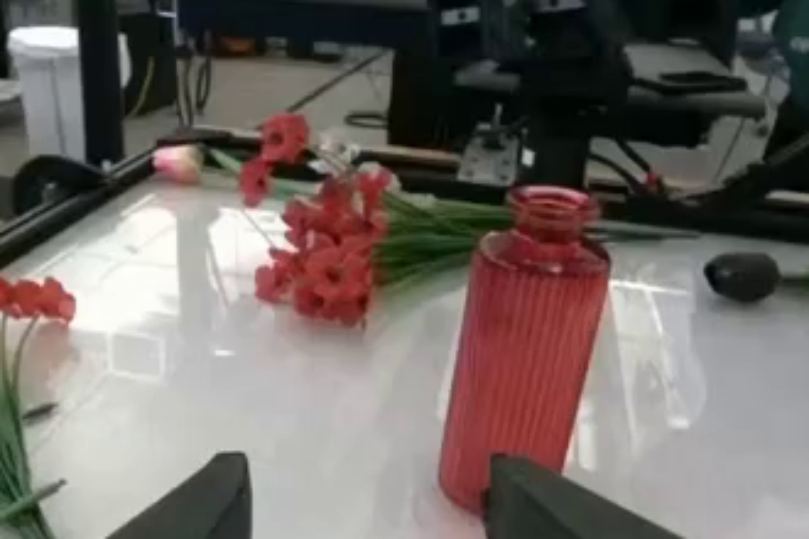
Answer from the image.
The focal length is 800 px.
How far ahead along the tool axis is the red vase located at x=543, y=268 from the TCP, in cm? 20 cm.
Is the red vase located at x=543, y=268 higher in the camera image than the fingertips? Yes.
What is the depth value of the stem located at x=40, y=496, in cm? 32 cm.
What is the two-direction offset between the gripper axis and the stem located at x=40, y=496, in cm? 12 cm left, then 11 cm down.
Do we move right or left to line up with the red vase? Right.
